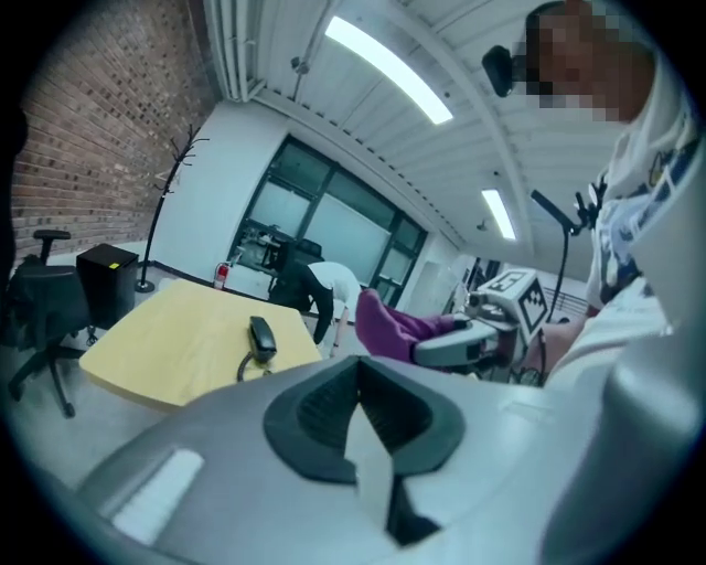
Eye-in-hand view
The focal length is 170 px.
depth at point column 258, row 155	1.8 metres
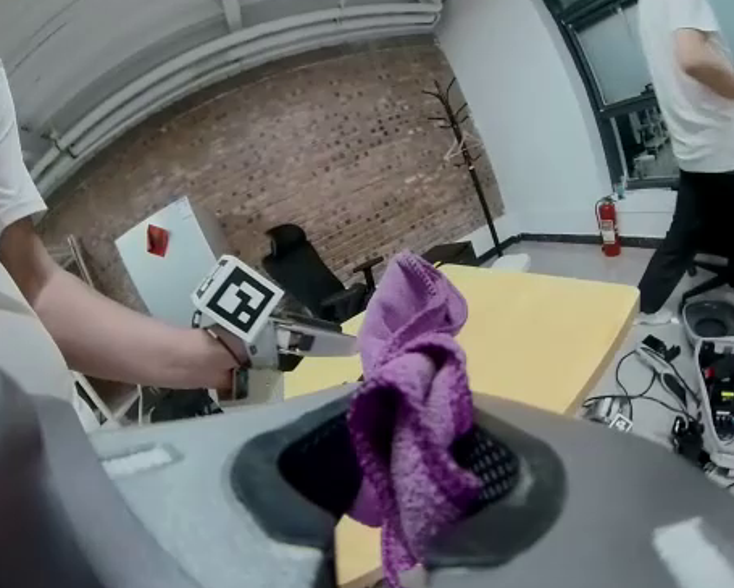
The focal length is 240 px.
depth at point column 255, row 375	0.3 metres
